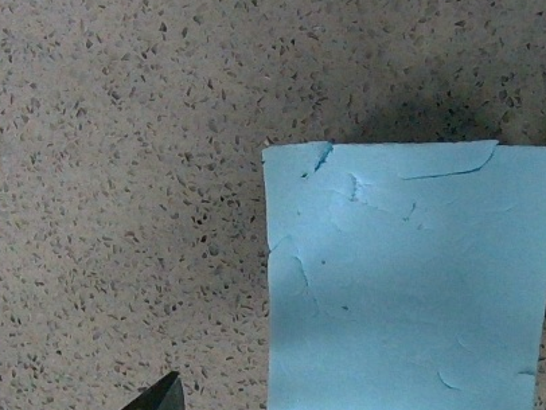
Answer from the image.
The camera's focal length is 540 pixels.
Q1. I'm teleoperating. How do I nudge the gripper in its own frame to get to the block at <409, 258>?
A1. 0.4 cm right, 2.1 cm up, 1.1 cm forward

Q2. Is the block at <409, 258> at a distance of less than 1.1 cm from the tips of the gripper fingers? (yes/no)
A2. no

